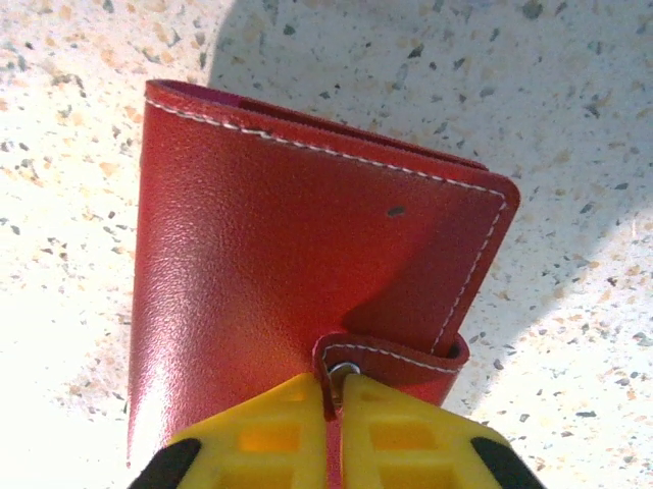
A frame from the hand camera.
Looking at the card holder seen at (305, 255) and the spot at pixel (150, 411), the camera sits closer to the card holder seen at (305, 255).
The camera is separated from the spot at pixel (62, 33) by 8.3 cm.
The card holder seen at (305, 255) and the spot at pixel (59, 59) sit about 6.8 cm from each other.
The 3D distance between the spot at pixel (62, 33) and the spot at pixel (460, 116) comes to 8.6 cm.
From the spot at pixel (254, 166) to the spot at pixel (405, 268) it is 3.6 cm.
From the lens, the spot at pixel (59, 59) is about 8.5 cm away.
